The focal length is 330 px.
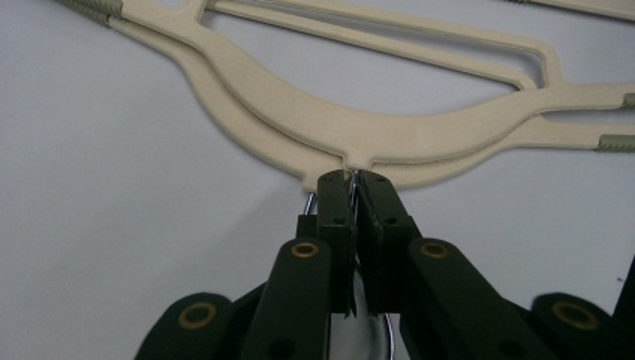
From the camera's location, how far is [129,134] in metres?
0.12

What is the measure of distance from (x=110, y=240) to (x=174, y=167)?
0.03m

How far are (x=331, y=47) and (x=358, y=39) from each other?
0.038ft

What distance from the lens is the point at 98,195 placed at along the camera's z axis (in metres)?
0.11

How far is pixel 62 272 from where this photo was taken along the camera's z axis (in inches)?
3.89

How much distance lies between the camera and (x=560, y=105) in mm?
128

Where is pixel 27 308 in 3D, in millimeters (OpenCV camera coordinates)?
(-85, 38, 95)

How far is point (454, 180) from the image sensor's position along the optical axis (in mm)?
118

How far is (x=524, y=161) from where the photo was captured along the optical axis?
0.403ft

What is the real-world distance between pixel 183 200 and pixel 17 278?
5.2 centimetres

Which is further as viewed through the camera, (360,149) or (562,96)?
(562,96)

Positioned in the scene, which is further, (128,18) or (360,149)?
(128,18)

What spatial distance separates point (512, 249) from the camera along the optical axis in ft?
0.36

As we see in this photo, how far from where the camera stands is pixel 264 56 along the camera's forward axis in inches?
5.22

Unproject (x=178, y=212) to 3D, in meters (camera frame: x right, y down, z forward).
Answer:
(-0.046, 0.011, 0.108)

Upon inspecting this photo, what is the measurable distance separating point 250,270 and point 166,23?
10.2cm

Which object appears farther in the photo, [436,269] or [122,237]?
[122,237]
